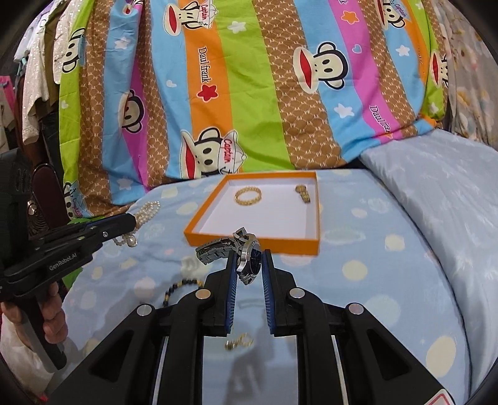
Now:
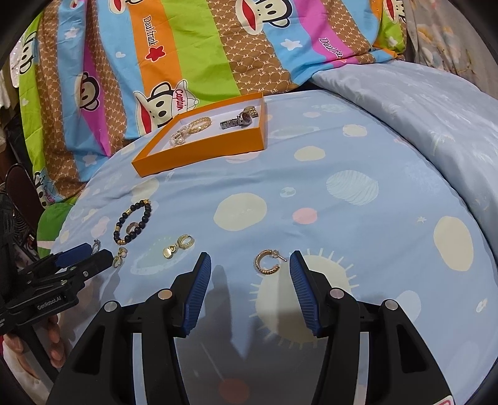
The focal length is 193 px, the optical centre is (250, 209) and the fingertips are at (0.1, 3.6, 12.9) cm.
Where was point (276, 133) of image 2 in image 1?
[327, 234]
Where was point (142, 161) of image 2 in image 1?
[195, 235]
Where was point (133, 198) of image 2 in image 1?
[183, 270]
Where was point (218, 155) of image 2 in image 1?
[275, 251]
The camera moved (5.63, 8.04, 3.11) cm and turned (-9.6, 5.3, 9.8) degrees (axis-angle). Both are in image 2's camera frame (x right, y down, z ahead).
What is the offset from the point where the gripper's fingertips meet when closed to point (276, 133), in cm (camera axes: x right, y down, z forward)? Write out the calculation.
In image 1: (327, 234)
Lens distortion: too large to triangulate
Estimated depth: about 25.6 cm
Right of the camera: about 3.7 cm
Down from the camera: about -10.8 cm
From the fingertips = (right, down, depth) - fingertips = (3.7, -10.8, 25.6) - (0.1, 3.6, 12.9) = (3.6, -14.4, 12.7) cm
Would the fingertips close on that exact spot? no
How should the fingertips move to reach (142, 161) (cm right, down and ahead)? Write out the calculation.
In image 1: (195, 235)
Lens distortion: too large to triangulate
Estimated depth: about 25.4 cm
Right of the camera: about -16.4 cm
Down from the camera: about -7.3 cm
From the fingertips = (right, down, depth) - fingertips = (-16.4, -7.3, 25.4) - (0.1, 3.6, 12.9) = (-16.5, -10.9, 12.5) cm
Would the fingertips close on that exact spot? no
